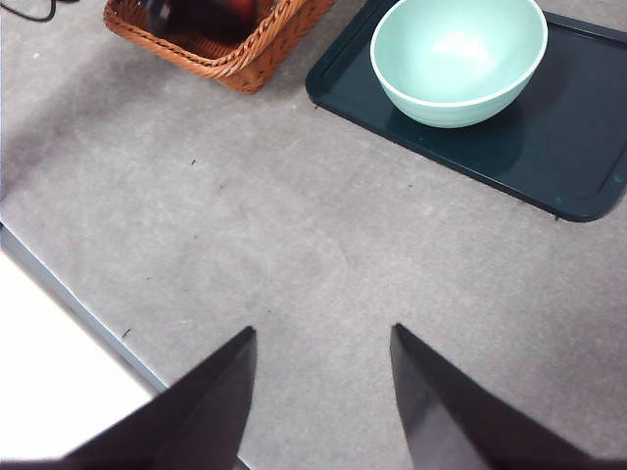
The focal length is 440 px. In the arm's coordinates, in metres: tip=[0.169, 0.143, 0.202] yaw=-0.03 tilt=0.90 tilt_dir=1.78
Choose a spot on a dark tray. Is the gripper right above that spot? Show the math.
Dark tray: at (552, 151)
Spot straight below the gripper: (402, 413)
Offset right in the picture ≈ 0.122 m
Offset up in the picture ≈ 0.174 m
Picture right, in the arm's axes = (cos(yaw), sin(yaw)) = (cos(-0.03), sin(-0.03)) = (1.000, -0.030)
Picture up, in the arm's axes = (-sin(yaw), cos(yaw)) = (0.030, 1.000)
Move = offset right × picture right + offset up × picture up = 0.122 × (1.000, -0.030) + 0.174 × (0.030, 1.000) = (0.127, 0.170) m
Target = tip + move = (0.169, 0.143) + (0.127, 0.170) = (0.296, 0.313) m
Length of the move = √(0.127² + 0.170²) = 0.212 m
Lined up (within 0.02 m)? 0.212 ≥ 0.02, so no
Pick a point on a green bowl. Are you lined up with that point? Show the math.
Green bowl: at (454, 61)
Spot straight below the gripper: (402, 413)
Offset right in the picture ≈ 0.067 m
Offset up in the picture ≈ 0.272 m
Picture right, in the arm's axes = (cos(yaw), sin(yaw)) = (cos(-0.03), sin(-0.03)) = (1.000, -0.030)
Picture up, in the arm's axes = (-sin(yaw), cos(yaw)) = (0.030, 1.000)
Move = offset right × picture right + offset up × picture up = 0.067 × (1.000, -0.030) + 0.272 × (0.030, 1.000) = (0.075, 0.270) m
Target = tip + move = (0.169, 0.143) + (0.075, 0.270) = (0.244, 0.413) m
Length of the move = √(0.075² + 0.270²) = 0.280 m
Lined up (within 0.02 m)? 0.280 ≥ 0.02, so no
